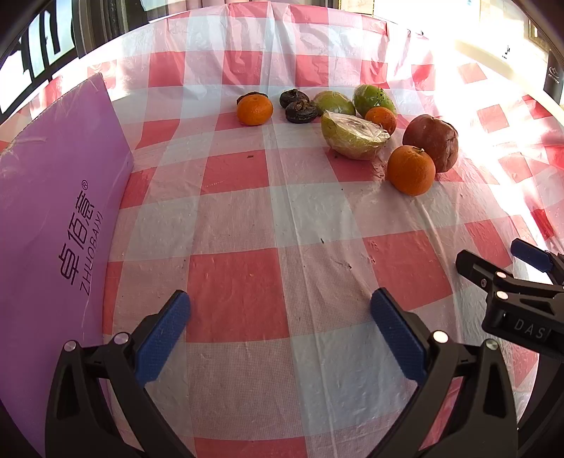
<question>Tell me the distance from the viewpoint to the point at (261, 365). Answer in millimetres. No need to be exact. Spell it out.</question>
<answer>Ninety-three millimetres.</answer>
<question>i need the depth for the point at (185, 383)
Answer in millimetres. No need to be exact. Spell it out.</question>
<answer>Eighty-four millimetres.</answer>
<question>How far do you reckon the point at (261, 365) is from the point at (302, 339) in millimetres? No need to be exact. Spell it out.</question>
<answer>Twenty-five millimetres.</answer>
